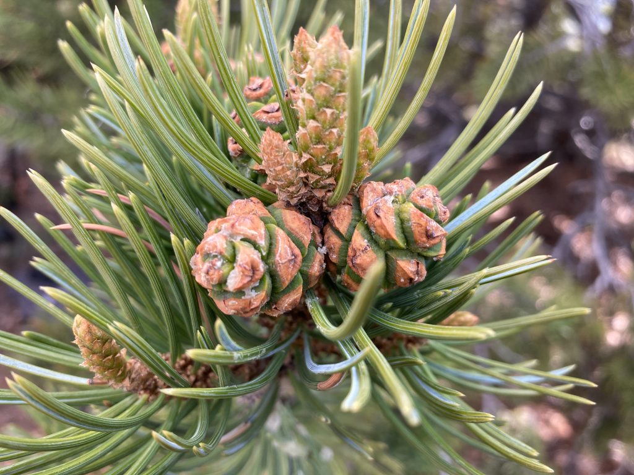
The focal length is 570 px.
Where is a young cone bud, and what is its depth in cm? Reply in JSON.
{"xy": [258, 259], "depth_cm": 8.0}
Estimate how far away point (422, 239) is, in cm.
8.7
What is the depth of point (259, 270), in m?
0.080
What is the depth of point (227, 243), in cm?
8.0
